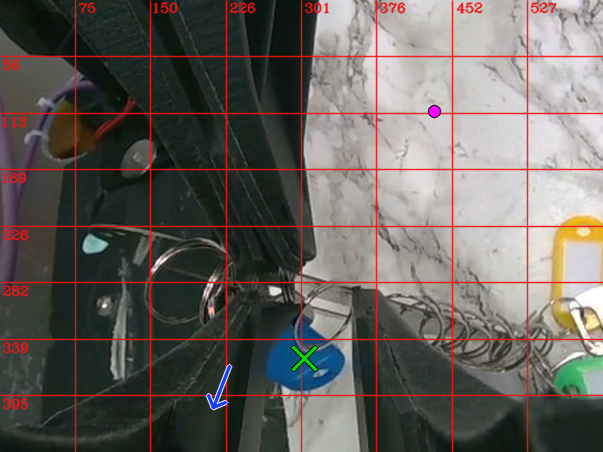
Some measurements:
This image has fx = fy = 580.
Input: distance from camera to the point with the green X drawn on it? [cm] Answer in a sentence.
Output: The point with the green X drawn on it sits 15.4 centimetres from the camera.
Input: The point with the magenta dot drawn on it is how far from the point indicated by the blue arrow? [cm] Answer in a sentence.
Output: Between the point indicated by the blue arrow and the point with the magenta dot drawn on it, the distance is 24.5 centimetres.
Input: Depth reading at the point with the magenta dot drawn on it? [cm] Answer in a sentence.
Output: The point with the magenta dot drawn on it has a depth from the camera of 29.7 centimetres.
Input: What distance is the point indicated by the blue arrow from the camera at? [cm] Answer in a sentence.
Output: The point indicated by the blue arrow sits 8.3 centimetres from the camera.
